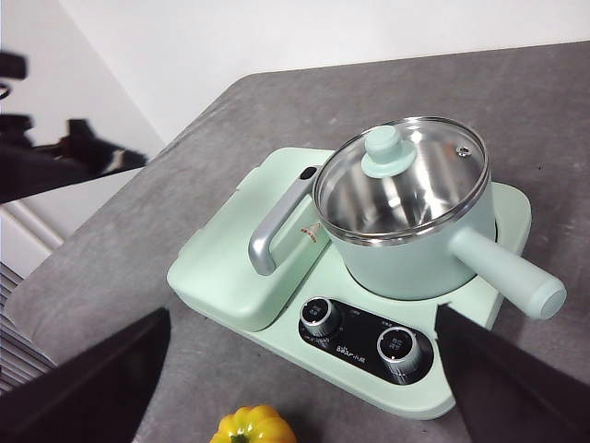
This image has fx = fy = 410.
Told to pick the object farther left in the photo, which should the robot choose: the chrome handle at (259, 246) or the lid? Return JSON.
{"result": "the chrome handle"}
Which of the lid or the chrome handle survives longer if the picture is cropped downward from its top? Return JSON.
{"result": "the chrome handle"}
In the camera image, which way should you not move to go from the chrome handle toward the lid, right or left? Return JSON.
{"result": "left"}
